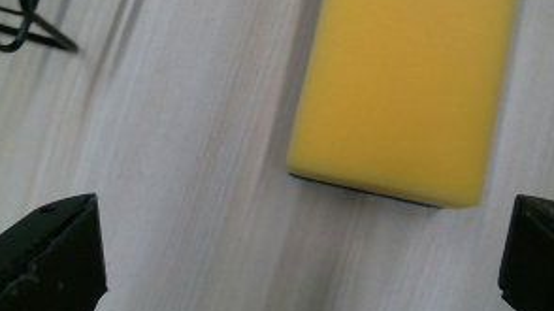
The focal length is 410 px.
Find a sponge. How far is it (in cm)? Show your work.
Pixel: (409, 74)
Edges: (310, 52), (499, 87)
Size in the image = sqrt((499 - 310)^2 + (87 - 52)^2) = 192 px
Real size: about 6.6 cm
Depth = focal length * real size / size in the image = 410 * 6.6 / 192 = 14.1 cm
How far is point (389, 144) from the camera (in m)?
0.139
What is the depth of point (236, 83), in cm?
18.5
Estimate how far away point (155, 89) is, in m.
0.188
